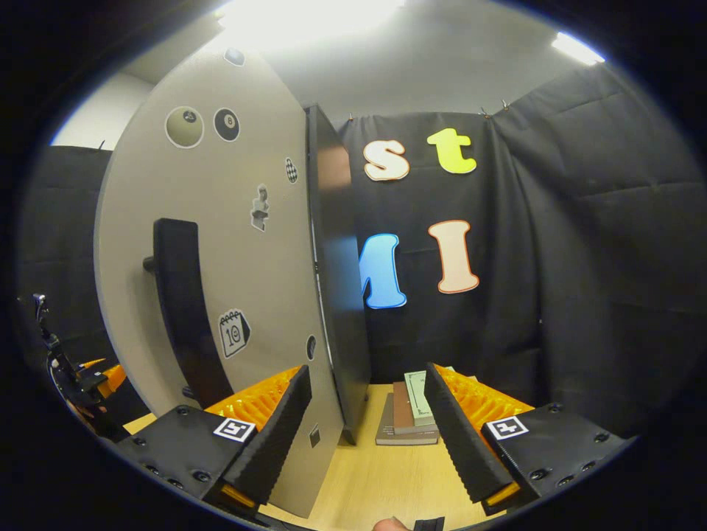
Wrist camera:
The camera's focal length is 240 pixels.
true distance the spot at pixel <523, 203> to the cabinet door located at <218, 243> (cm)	97.9
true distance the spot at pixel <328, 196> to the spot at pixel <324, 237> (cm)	11.1
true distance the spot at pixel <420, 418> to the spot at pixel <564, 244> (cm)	73.3
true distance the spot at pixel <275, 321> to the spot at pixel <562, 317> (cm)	84.6
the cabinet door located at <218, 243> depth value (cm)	17.9
